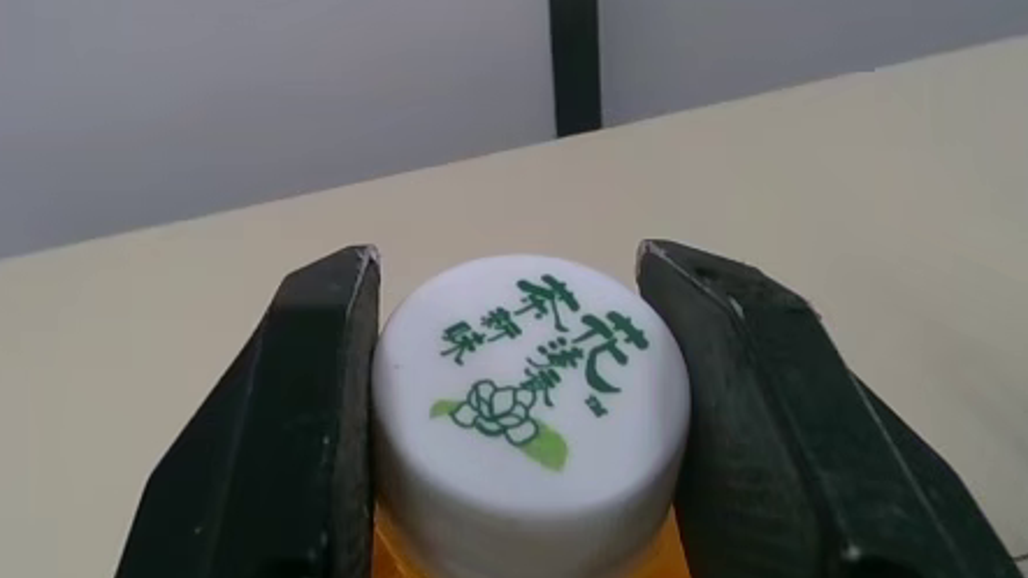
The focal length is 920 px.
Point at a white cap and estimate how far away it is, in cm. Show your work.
Position in the image: (530, 379)
Edge pixels: (377, 435), (685, 435)
Span in pixels = 685 − 377 = 308 px
True span ≈ 2.6 cm
Depth = focal length × true span / span in pixels = 920 × 2.6 / 308 = 7.8 cm
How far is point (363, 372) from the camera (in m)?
0.078
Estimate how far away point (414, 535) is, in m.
0.079
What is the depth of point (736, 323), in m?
0.074
